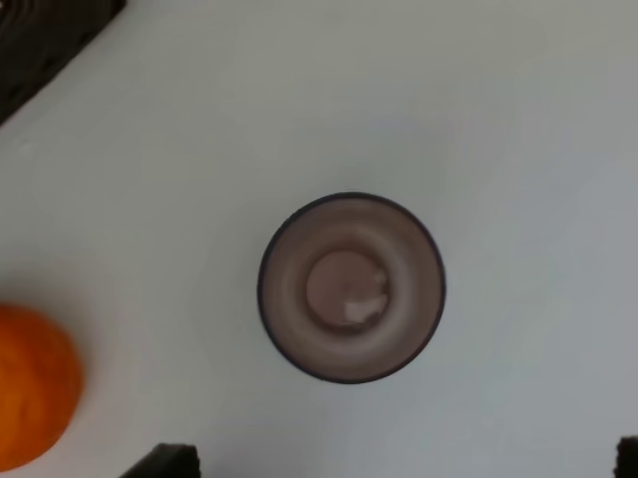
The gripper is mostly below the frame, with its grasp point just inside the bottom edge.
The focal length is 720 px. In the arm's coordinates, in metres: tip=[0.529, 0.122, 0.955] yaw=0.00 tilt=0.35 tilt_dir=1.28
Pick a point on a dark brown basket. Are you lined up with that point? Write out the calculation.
Dark brown basket: pixel (43, 32)
Going straight down, the gripper lands at: (339, 321)
Offset right in the picture ≈ -0.115 m
Offset up in the picture ≈ 0.120 m
Picture right, in the arm's axes = (cos(yaw), sin(yaw)) = (cos(0.00), sin(0.00)) = (1.000, 0.000)
Picture up, in the arm's axes = (-sin(yaw), cos(yaw)) = (0.000, 1.000)
Move = offset right × picture right + offset up × picture up = -0.115 × (1.000, 0.000) + 0.120 × (0.000, 1.000) = (-0.115, 0.120) m
Target = tip + move = (0.529, 0.122) + (-0.115, 0.120) = (0.414, 0.242) m
Distance to move = √((-0.115)² + 0.120²) = 0.166 m
Lined up (within 0.02 m)? 0.166 ≥ 0.02, so no
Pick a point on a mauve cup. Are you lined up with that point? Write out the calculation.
Mauve cup: pixel (351, 275)
Going straight down, the gripper lands at: (339, 321)
Offset right in the picture ≈ 0.007 m
Offset up in the picture ≈ 0.022 m
Picture right, in the arm's axes = (cos(yaw), sin(yaw)) = (cos(0.00), sin(0.00)) = (1.000, 0.000)
Picture up, in the arm's axes = (-sin(yaw), cos(yaw)) = (0.000, 1.000)
Move = offset right × picture right + offset up × picture up = 0.007 × (1.000, 0.000) + 0.022 × (0.000, 1.000) = (0.007, 0.022) m
Target = tip + move = (0.529, 0.122) + (0.007, 0.022) = (0.536, 0.144) m
Distance to move = √(0.007² + 0.022²) = 0.023 m
Lined up (within 0.02 m)? 0.023 ≥ 0.02, so no
